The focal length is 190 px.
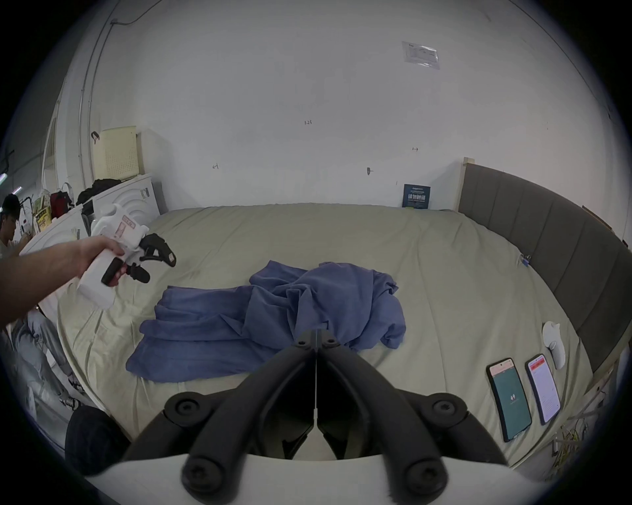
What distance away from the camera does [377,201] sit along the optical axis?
1.055m

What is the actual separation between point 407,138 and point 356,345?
1075 millimetres

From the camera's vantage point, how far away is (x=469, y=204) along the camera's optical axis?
764 millimetres

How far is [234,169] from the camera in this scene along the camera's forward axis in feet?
3.457

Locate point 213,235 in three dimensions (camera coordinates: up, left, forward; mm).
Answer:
(71, 419, 691)

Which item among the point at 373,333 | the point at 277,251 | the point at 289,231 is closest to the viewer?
the point at 373,333

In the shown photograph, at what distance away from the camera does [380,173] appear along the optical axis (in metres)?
0.973

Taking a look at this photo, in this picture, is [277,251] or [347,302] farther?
[277,251]

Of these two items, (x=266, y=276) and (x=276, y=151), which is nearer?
(x=266, y=276)

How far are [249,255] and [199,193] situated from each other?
3.280 feet

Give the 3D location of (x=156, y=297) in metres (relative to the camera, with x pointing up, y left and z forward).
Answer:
(-0.121, 0.433, 0.375)

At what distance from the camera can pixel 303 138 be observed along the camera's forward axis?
92.8 cm

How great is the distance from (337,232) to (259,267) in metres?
0.310

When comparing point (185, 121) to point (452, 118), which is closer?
point (452, 118)

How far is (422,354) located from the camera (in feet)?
0.839

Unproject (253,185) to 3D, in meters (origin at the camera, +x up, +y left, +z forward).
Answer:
(0.424, 0.397, 1.097)

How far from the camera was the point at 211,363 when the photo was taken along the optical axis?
0.243m

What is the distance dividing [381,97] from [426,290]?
39.74 inches

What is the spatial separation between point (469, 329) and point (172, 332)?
23.02 inches

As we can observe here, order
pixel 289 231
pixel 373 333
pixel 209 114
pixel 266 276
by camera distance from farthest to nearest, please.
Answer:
pixel 209 114, pixel 289 231, pixel 266 276, pixel 373 333

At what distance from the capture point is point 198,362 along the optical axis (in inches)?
9.39

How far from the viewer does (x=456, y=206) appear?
3.084 feet

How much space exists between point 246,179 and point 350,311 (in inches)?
43.04
